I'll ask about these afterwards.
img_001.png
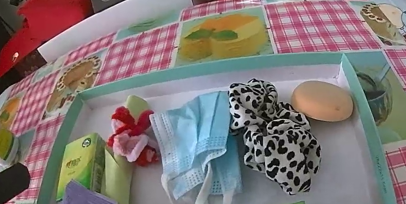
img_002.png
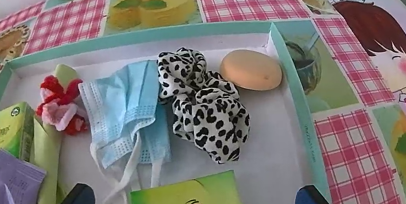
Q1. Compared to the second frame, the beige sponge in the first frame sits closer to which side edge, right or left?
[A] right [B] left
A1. [A] right

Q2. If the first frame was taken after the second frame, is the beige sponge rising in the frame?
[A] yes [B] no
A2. [B] no

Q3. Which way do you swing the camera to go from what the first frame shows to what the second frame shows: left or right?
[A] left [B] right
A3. [B] right

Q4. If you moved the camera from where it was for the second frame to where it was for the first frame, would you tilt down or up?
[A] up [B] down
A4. [A] up

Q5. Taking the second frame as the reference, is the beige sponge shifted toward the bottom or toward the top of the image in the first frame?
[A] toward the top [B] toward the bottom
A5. [B] toward the bottom

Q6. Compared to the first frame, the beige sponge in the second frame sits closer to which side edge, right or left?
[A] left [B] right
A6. [A] left

